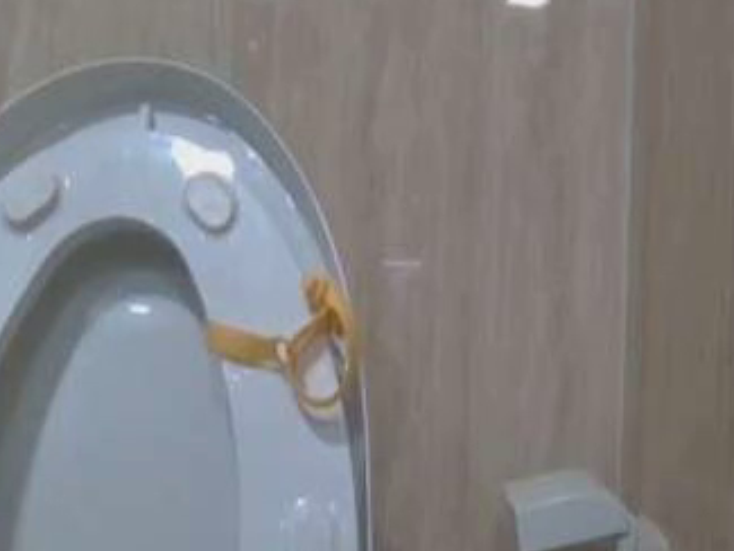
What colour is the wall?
The wall is a brownish beige.
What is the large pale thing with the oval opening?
A raised toilet seat
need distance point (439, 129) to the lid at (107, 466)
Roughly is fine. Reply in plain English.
About 468 millimeters, straight-line.
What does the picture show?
A toilet with its seat and lid raised against a tiled wall, with a yellow-orange strap attached to the seat and a grey fixture at the lower right.
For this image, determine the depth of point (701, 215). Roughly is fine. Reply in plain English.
The camera is 635 millimeters from point (701, 215).
